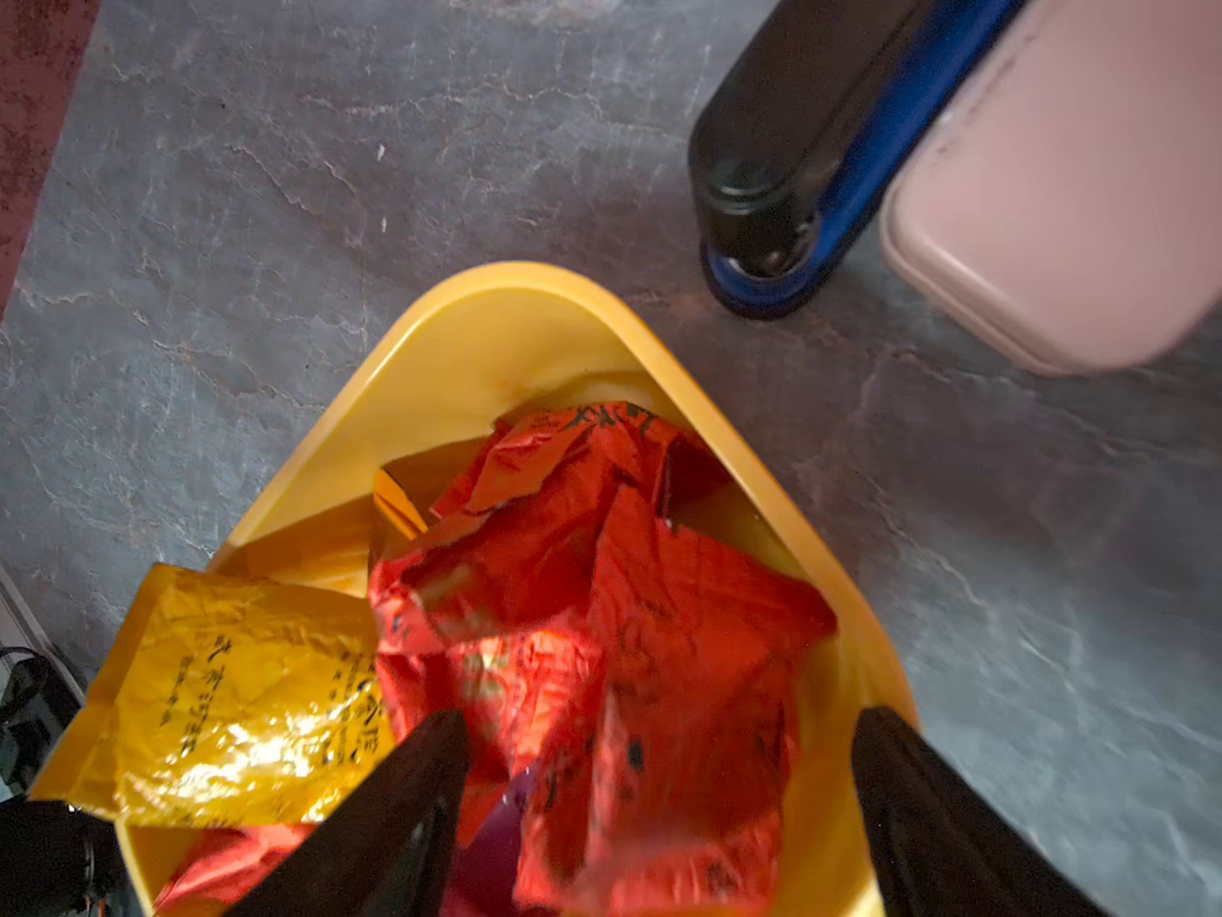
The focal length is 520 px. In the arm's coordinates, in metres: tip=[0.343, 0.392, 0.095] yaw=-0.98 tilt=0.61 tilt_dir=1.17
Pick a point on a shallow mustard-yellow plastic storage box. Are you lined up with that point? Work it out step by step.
Shallow mustard-yellow plastic storage box: pixel (516, 338)
Spot straight below the gripper: (655, 747)
Gap right in the image ≈ -0.051 m
Gap up in the image ≈ 0.081 m
Image right, in the arm's axes = (cos(yaw), sin(yaw)) = (cos(-0.98), sin(-0.98)) = (0.557, -0.830)
Image up, in the arm's axes = (-sin(yaw), cos(yaw)) = (0.830, 0.557)
Move = gap right * image right + gap up * image up = -0.051 * (0.557, -0.830) + 0.081 * (0.830, 0.557) = (0.039, 0.087) m
Target = tip + move = (0.343, 0.392) + (0.039, 0.087) = (0.382, 0.479) m
Length of the move = sqrt(0.039^2 + 0.087^2) = 0.095 m
Lined up (within 0.02 m)? 0.095 >= 0.02, so no
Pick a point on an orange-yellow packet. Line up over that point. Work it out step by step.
Orange-yellow packet: pixel (231, 724)
Spot straight below the gripper: (655, 747)
Gap right in the image ≈ -0.117 m
Gap up in the image ≈ -0.014 m (measured parallel to the ground, though from here the point appears above the landing spot)
Image right, in the arm's axes = (cos(yaw), sin(yaw)) = (cos(-0.98), sin(-0.98)) = (0.557, -0.830)
Image up, in the arm's axes = (-sin(yaw), cos(yaw)) = (0.830, 0.557)
Move = gap right * image right + gap up * image up = -0.117 * (0.557, -0.830) + (-0.014) * (0.830, 0.557) = (-0.077, 0.089) m
Target = tip + move = (0.343, 0.392) + (-0.077, 0.089) = (0.266, 0.481) m
Length of the move = sqrt((-0.077)^2 + 0.089^2) = 0.118 m
Already lined up (within 0.02 m)? 0.118 >= 0.02, so no
